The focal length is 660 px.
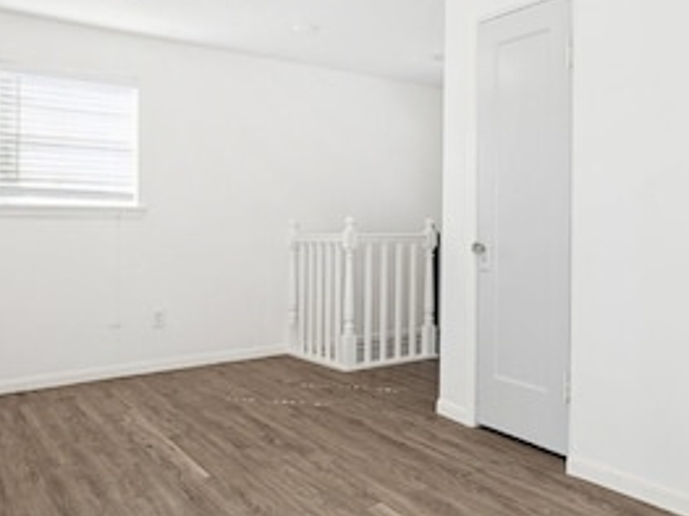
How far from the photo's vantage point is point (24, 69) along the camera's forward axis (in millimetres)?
4736

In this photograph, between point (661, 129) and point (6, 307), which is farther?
point (6, 307)

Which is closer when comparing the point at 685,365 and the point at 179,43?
the point at 685,365

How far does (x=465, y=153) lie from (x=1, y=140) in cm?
300

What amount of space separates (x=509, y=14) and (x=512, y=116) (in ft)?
1.69

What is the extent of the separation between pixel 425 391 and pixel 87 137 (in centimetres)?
289

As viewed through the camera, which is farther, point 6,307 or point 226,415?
point 6,307

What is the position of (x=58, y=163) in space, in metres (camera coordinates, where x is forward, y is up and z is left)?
(4.88, 0.64, 1.82)

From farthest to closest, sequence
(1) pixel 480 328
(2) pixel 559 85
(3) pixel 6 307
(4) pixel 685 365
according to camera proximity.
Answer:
(3) pixel 6 307 → (1) pixel 480 328 → (2) pixel 559 85 → (4) pixel 685 365

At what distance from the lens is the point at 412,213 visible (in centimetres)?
636

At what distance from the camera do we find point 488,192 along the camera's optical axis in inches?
133

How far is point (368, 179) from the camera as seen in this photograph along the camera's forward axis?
608cm

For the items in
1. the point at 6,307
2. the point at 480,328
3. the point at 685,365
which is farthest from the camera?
the point at 6,307

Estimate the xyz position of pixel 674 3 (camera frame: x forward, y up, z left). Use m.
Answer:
(2.23, 0.95, -1.23)

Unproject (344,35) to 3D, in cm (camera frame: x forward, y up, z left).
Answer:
(482, 161, -5)

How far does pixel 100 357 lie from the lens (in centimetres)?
502

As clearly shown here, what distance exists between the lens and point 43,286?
15.8 feet

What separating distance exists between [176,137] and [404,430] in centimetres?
292

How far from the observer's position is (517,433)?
322 centimetres

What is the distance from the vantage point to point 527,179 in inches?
122

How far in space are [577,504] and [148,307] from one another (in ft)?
11.7

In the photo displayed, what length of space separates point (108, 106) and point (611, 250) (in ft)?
12.5

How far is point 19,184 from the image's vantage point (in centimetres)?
476
